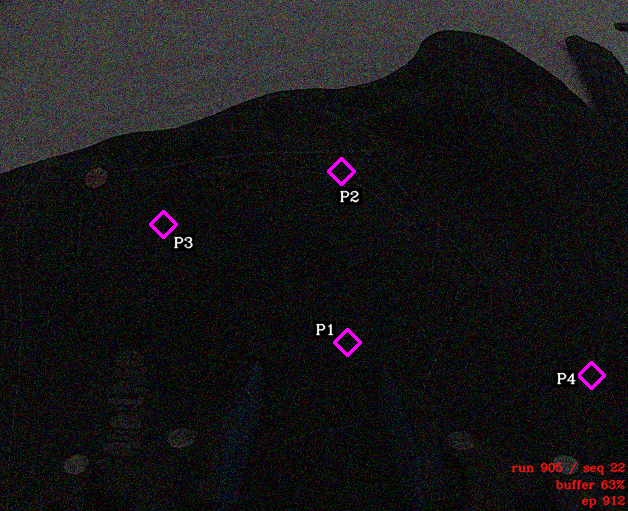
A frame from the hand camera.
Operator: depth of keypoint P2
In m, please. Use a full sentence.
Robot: Looking through the camera, keypoint P2 is about 0.140 m away.
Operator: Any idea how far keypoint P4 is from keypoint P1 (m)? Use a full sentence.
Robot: Keypoint P4 and keypoint P1 are 0.108 m apart.
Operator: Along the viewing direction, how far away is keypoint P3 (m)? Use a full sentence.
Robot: The z-distance from the camera to keypoint P3 is 0.134 m.
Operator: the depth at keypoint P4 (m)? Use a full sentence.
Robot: The depth of keypoint P4 is 0.116 m.
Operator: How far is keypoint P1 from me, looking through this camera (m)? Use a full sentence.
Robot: The depth of keypoint P1 is 0.123 m.
